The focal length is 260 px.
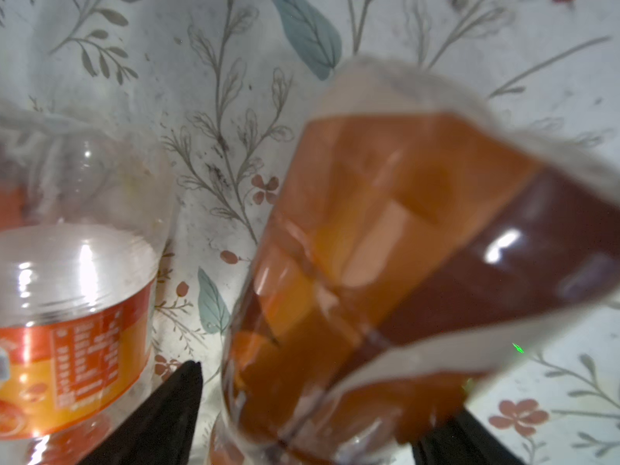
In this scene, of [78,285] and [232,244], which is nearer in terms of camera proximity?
[78,285]

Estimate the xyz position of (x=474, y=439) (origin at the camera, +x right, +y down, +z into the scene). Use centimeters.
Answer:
(3.7, 4.4, 6.1)

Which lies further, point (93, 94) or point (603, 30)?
point (93, 94)

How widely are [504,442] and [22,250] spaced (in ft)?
0.60

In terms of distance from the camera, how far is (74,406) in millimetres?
82

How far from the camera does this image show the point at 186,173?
0.10 meters

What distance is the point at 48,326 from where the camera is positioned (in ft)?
0.23

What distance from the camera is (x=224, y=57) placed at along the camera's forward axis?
0.293 ft

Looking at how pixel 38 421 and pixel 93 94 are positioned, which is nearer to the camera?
pixel 38 421

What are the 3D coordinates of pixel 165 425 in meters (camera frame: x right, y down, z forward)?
(-0.040, 0.050, 0.071)

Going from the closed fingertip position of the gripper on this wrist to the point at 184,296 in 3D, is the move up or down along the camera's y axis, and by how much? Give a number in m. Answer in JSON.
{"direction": "up", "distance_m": 0.020}

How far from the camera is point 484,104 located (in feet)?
0.26

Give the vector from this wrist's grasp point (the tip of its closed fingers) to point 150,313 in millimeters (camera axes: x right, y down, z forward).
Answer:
(-60, -18, 8)

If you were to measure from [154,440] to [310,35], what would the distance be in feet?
0.39

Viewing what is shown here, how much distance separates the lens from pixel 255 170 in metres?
0.10

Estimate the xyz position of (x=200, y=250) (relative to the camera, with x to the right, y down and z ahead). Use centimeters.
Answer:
(-4.8, 0.7, 11.4)

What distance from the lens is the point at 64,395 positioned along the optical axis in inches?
3.10

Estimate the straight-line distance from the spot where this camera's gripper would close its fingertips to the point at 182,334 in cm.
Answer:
7.0

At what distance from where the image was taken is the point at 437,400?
0.262ft

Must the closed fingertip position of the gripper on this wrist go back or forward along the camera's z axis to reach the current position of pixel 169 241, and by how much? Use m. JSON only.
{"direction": "forward", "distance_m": 0.020}

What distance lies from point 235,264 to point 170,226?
33 mm

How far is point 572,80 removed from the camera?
7.5 cm

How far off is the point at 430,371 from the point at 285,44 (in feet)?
0.37

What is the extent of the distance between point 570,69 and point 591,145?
0.02 metres

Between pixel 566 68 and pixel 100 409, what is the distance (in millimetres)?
179
